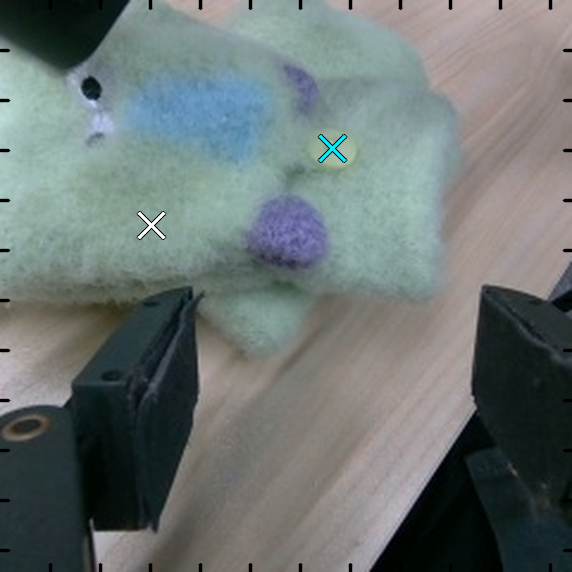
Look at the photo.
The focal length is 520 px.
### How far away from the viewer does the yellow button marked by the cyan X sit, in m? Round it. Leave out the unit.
0.13

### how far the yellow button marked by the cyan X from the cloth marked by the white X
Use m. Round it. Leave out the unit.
0.05

